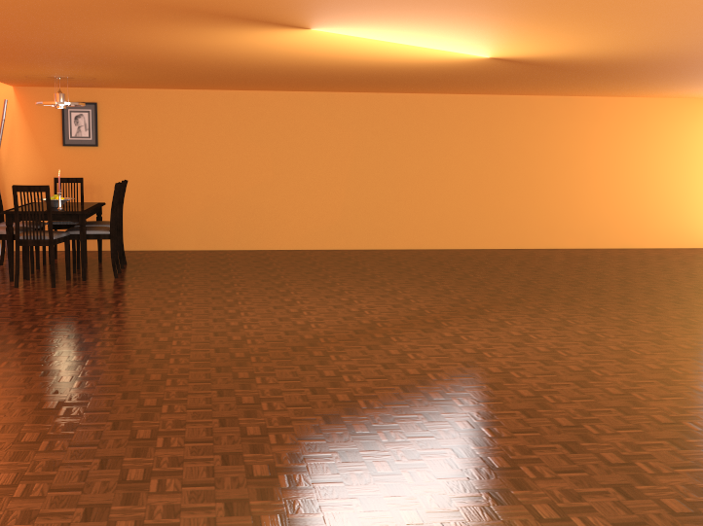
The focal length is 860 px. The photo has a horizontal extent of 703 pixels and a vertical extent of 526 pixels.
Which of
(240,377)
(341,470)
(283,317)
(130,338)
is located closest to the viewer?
(341,470)

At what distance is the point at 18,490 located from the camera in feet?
8.82

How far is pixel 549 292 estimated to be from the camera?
22.5 ft

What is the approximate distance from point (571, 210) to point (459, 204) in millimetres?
1313

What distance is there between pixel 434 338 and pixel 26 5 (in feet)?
9.22

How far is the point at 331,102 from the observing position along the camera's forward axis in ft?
30.7

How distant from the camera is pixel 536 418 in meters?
3.58

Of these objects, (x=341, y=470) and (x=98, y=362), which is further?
(x=98, y=362)

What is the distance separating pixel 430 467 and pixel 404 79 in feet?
17.0

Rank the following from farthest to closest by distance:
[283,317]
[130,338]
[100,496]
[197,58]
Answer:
[197,58], [283,317], [130,338], [100,496]

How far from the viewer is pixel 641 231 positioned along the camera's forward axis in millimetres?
10149

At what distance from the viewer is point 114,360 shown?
440cm

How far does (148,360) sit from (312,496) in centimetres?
194

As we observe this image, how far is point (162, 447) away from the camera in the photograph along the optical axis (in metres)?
3.12

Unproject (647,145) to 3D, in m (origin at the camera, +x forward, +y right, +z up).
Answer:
(10.02, 3.35, 1.34)

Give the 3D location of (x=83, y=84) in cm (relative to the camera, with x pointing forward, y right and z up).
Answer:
(840, -264, 177)

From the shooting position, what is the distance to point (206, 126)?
360 inches

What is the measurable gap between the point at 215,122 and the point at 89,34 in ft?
14.5

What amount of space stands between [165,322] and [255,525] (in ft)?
10.0

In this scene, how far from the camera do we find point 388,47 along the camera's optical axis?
17.4 feet

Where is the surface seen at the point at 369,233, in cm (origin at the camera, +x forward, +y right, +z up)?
(960, 20, 32)

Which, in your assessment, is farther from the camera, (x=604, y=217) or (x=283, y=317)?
(x=604, y=217)

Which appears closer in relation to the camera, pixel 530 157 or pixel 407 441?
pixel 407 441
